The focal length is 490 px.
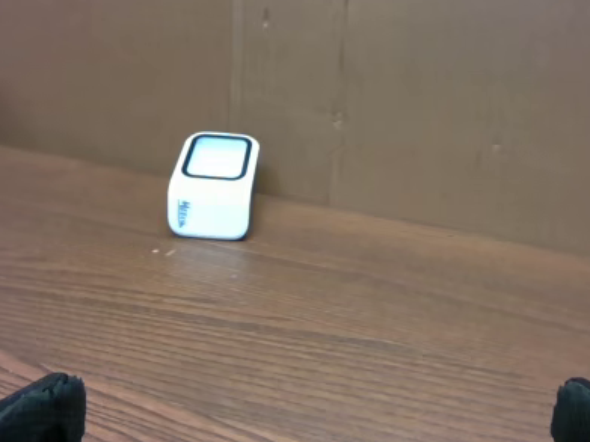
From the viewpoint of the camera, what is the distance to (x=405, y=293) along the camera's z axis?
0.472 m

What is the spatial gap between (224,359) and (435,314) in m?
0.195

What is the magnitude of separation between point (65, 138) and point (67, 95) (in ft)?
0.224

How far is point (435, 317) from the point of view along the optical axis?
43.7cm

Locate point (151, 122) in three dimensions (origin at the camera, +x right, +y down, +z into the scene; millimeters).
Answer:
(-201, -139, 703)

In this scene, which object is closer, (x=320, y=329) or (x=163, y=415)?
(x=163, y=415)

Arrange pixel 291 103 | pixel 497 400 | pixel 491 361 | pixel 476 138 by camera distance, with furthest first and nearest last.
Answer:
pixel 291 103, pixel 476 138, pixel 491 361, pixel 497 400

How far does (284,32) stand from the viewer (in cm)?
58.5

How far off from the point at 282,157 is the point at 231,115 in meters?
0.088

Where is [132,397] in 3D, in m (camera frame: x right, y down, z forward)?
(-0.110, 0.120, 0.337)

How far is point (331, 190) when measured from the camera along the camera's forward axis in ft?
2.115

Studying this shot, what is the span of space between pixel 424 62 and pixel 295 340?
1.121 feet

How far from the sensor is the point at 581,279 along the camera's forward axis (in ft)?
1.689

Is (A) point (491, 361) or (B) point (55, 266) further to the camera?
(B) point (55, 266)

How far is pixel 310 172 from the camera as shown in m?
0.646

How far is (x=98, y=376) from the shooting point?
0.354 meters

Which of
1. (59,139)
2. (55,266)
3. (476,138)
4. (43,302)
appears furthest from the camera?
(59,139)

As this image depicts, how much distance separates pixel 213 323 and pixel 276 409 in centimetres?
10.8

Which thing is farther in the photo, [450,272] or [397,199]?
[397,199]

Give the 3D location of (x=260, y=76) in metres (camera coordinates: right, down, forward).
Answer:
(-0.043, -0.182, 0.619)

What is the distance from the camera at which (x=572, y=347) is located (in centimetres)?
40.9

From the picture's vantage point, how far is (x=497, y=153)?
55.1 cm

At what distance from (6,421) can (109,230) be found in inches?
19.96
